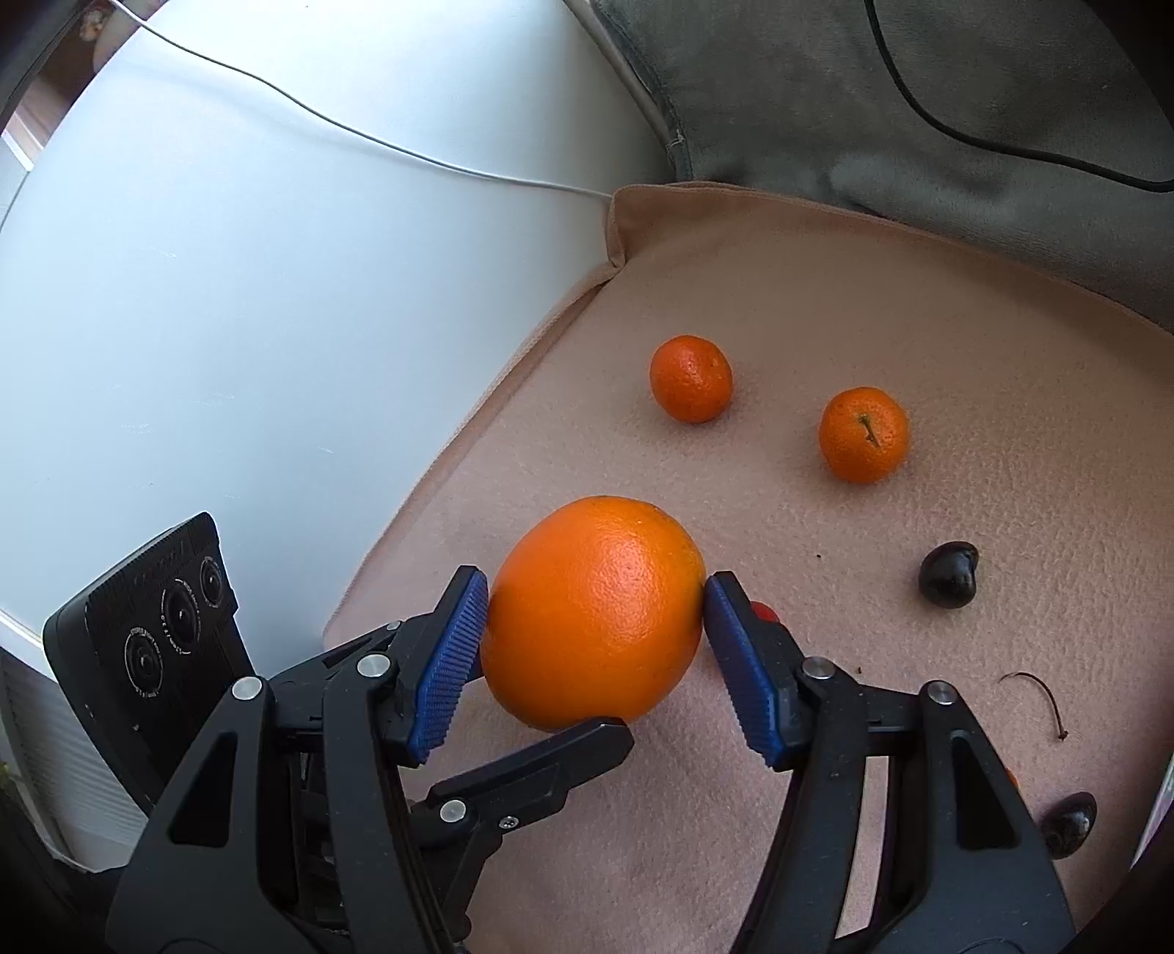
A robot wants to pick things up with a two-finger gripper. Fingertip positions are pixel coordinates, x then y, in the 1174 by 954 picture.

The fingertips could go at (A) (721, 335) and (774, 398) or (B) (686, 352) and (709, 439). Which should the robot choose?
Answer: B

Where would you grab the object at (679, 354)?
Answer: [[642, 420], [751, 363]]

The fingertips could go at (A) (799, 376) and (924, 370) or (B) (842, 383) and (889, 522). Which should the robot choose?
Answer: B

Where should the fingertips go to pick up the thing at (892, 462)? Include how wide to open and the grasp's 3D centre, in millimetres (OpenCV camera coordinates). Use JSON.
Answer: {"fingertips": [[795, 445], [933, 448]], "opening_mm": 60, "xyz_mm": [109, -7, 156]}

